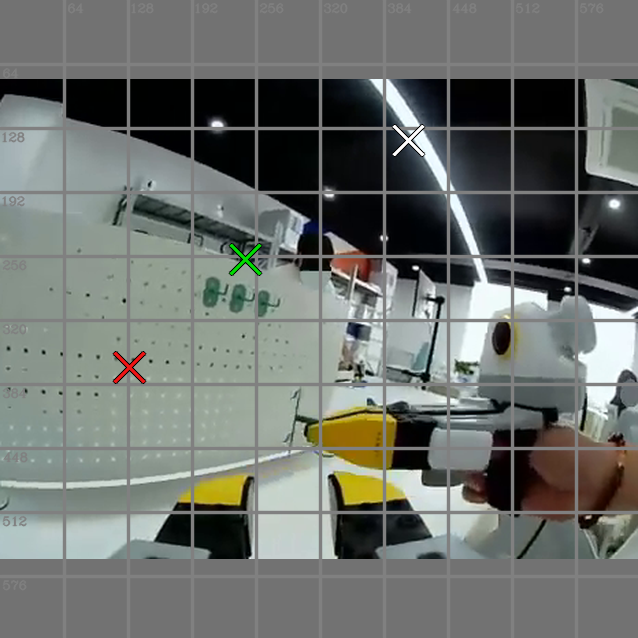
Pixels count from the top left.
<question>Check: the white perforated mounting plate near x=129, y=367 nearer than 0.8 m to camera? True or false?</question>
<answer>True</answer>
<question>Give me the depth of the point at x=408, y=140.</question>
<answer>2.42 m</answer>
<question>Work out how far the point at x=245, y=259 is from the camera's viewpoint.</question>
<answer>3.35 m</answer>
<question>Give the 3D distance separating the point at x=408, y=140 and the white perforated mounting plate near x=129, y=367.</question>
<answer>3.05 m</answer>
